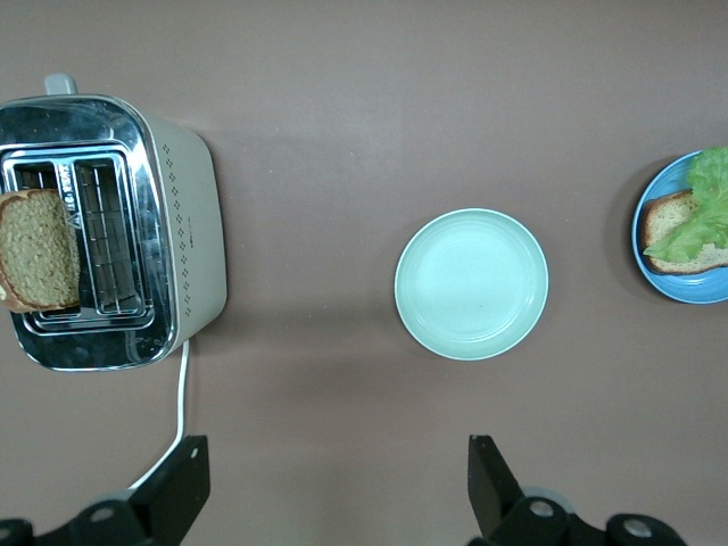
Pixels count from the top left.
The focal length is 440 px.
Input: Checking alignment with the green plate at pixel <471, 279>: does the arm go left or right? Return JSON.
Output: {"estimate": "right"}
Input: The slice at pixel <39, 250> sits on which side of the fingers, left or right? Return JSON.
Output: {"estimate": "left"}
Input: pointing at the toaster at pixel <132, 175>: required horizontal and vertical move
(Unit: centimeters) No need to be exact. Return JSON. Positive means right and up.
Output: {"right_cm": -20, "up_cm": 13}
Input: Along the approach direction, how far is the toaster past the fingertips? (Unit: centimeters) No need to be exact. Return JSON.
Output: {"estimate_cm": 23}
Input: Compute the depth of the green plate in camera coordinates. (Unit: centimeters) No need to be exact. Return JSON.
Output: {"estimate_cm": 58}
